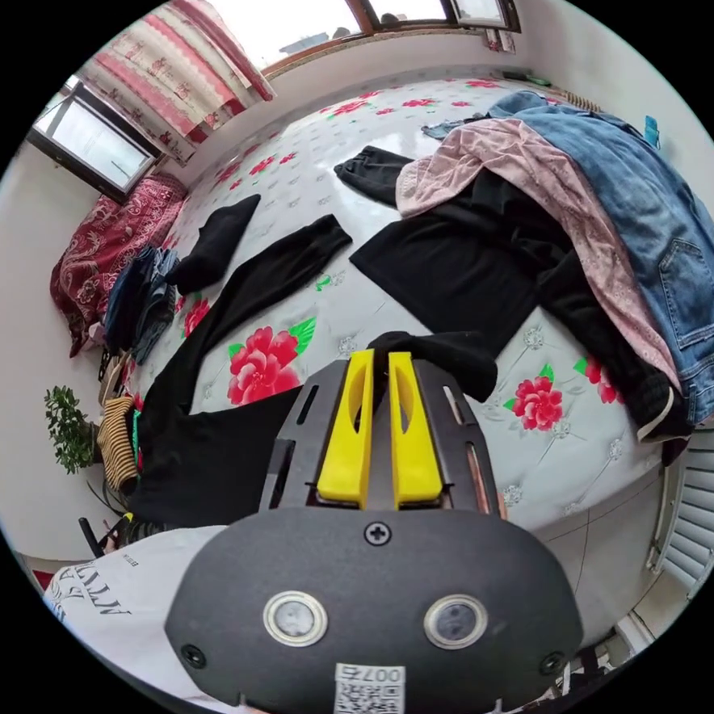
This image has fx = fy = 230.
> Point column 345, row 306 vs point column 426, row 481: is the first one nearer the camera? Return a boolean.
false
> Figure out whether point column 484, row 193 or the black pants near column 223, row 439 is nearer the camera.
point column 484, row 193
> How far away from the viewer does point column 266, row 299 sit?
approx. 455 millimetres
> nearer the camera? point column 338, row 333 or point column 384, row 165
point column 338, row 333
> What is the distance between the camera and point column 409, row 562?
approx. 37 millimetres
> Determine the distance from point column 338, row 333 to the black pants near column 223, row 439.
approx. 329 millimetres
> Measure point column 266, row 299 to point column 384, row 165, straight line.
approx. 447 millimetres
